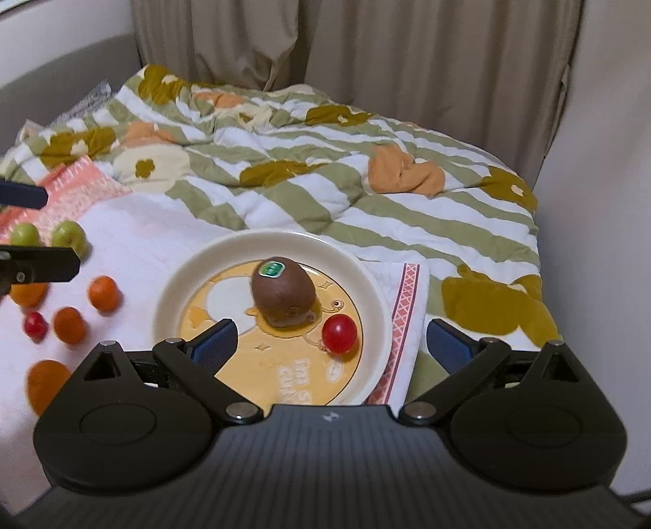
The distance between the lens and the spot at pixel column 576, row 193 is 67.8 centimetres.
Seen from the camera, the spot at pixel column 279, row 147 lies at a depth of 85.7 centimetres.
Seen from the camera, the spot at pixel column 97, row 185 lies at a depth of 41.7 centimetres.
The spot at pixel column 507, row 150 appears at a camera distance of 112.2 centimetres.
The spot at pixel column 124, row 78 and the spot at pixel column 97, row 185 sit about 135.6 centimetres from each other.
